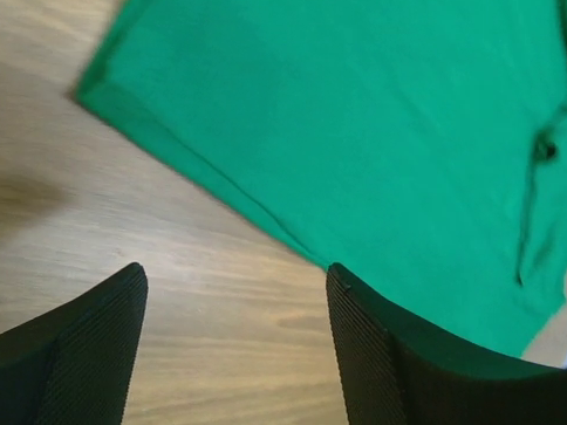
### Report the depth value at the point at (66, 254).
Roughly 17.1cm

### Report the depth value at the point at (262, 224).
Roughly 23.4cm

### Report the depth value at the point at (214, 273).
Roughly 22.3cm

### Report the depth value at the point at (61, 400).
Roughly 8.3cm

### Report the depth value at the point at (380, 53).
Roughly 25.1cm

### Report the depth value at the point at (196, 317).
Roughly 22.3cm

